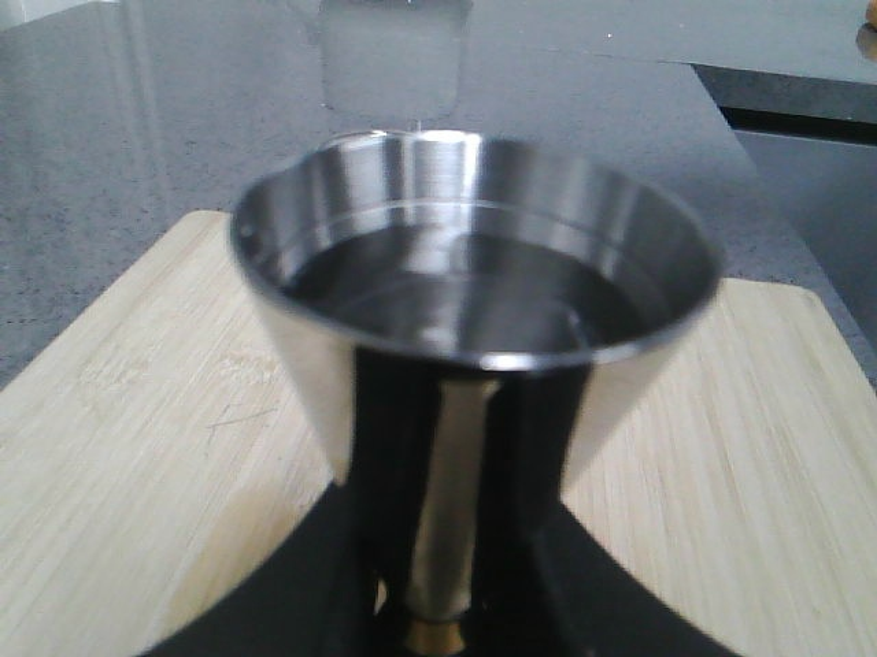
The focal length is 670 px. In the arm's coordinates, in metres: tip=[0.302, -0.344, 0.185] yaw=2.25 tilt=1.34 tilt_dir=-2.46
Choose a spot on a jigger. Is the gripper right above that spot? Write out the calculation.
Jigger: pixel (473, 314)
Where the gripper would land: (437, 492)
Gap right in the picture ~ 0.004 m
Gap up in the picture ~ -0.008 m (as if seen from straight overhead; perspective puts the point's pixel above the landing spot)
Picture right, in the arm's axes = (cos(yaw), sin(yaw)) = (cos(2.25), sin(2.25)) = (-0.628, 0.778)
Picture up, in the arm's axes = (-sin(yaw), cos(yaw)) = (-0.778, -0.628)
Move = gap right * picture right + gap up * picture up = 0.004 * (-0.628, 0.778) + (-0.008) * (-0.778, -0.628) = (0.004, 0.008) m
Target = tip + move = (0.302, -0.344) + (0.004, 0.008) = (0.306, -0.336) m
Length of the move = sqrt(0.004**2 + 0.008**2) = 0.009 m
Lined up (within 0.02 m)? 0.009 < 0.02, so yes
